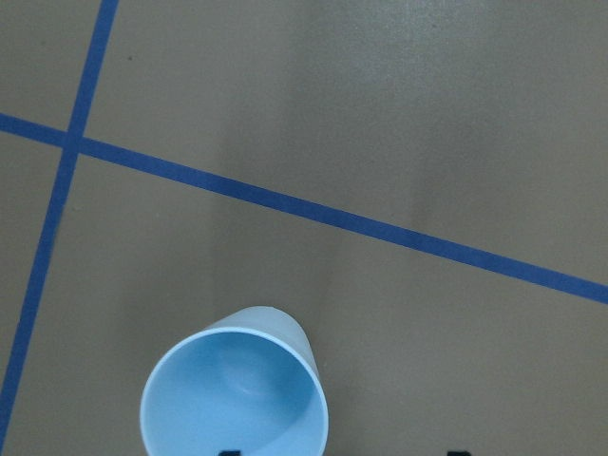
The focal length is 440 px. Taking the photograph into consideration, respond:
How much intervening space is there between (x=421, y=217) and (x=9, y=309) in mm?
250

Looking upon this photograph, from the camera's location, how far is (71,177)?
0.257 meters

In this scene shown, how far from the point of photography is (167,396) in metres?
0.198

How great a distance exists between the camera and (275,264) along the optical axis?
0.832 feet

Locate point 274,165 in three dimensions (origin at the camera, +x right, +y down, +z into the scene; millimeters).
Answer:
(-17, -35, 251)

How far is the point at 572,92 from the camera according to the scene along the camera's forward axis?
0.241m

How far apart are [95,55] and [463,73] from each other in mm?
210

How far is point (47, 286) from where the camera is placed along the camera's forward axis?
0.261m

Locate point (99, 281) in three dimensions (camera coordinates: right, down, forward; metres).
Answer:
(-0.121, 0.033, 0.260)

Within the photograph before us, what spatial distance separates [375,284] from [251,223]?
8.0 centimetres

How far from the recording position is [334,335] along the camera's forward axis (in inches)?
10.00

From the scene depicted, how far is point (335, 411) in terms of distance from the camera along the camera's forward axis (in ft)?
0.844

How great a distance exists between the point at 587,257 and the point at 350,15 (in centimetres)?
19.0

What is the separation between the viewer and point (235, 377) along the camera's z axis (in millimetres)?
256

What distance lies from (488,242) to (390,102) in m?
0.096

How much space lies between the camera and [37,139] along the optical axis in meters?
0.257

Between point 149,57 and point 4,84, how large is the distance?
89 mm

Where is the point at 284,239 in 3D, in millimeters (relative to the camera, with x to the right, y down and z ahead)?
(-11, 8, 253)
